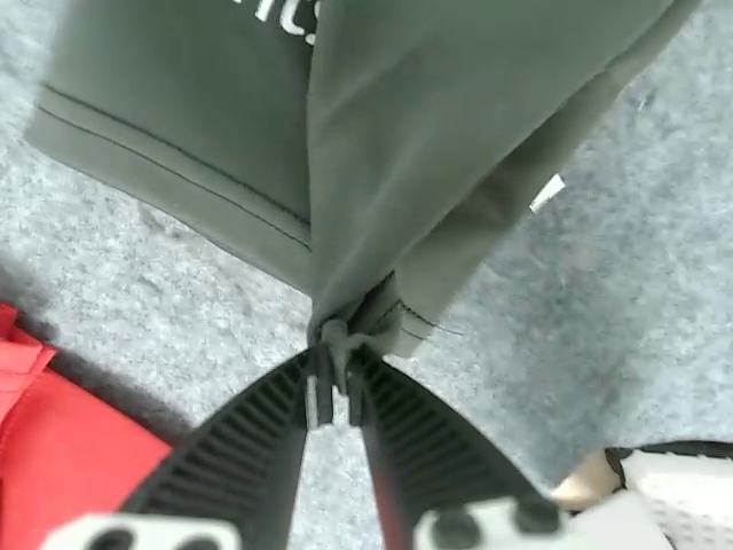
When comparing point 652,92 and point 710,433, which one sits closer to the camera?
point 652,92

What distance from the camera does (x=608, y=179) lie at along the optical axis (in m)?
0.185

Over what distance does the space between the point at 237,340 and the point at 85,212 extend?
7.3cm

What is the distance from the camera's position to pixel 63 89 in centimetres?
16.7

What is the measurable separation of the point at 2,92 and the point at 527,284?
0.195 meters

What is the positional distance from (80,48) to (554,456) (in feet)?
0.808

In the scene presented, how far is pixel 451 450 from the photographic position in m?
0.092

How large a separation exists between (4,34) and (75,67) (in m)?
0.023

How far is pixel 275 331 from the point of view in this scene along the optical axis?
0.682ft

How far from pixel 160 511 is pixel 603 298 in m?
0.181

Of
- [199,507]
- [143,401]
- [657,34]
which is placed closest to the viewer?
[199,507]

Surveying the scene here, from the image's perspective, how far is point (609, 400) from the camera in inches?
8.94

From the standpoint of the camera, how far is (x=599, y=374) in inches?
8.71

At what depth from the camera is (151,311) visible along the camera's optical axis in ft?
0.662

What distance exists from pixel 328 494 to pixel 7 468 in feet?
0.429

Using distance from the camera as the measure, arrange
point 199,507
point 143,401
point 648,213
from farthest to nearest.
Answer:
point 143,401, point 648,213, point 199,507

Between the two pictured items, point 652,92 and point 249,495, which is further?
point 652,92

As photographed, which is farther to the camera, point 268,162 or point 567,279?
point 567,279

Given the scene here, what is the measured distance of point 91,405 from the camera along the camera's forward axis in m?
0.200

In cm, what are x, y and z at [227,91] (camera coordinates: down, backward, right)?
(-5.9, -16.5, -4.4)

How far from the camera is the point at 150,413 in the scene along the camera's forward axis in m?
0.223

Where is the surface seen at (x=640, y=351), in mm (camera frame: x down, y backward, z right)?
(31, -217, 115)

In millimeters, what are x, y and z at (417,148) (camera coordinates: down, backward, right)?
(-38, -152, 15)
